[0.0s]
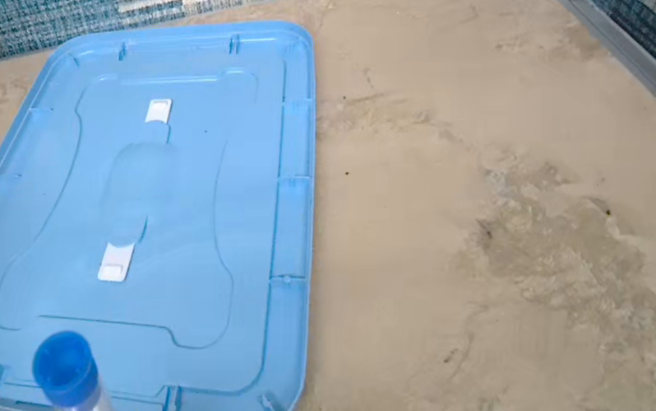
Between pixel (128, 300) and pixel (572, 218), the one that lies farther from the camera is pixel (572, 218).
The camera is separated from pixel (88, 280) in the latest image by 33 cm.
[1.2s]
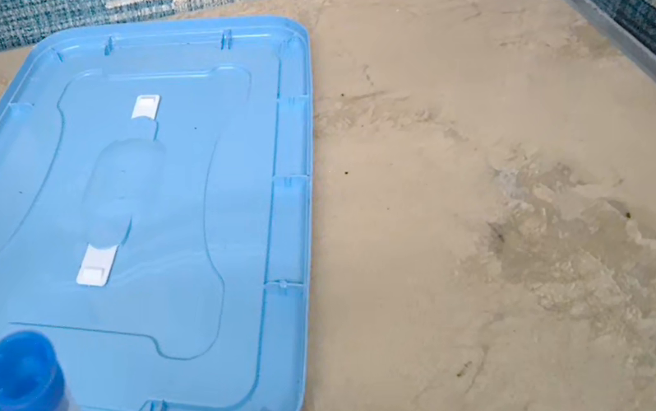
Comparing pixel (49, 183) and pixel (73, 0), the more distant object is pixel (73, 0).
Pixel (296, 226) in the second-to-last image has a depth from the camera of 36 cm.
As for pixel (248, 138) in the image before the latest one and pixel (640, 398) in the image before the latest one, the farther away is pixel (248, 138) in the image before the latest one.
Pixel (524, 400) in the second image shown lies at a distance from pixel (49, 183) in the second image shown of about 29 cm.
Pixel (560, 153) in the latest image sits 39 cm from the camera.
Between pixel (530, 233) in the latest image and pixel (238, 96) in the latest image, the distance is 20 cm.
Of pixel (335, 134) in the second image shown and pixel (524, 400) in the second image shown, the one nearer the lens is pixel (524, 400) in the second image shown.
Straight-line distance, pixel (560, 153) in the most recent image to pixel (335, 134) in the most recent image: 13 cm.
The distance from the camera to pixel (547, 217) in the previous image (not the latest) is 38 cm.
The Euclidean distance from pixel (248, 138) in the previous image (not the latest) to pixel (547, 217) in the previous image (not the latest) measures 19 cm.
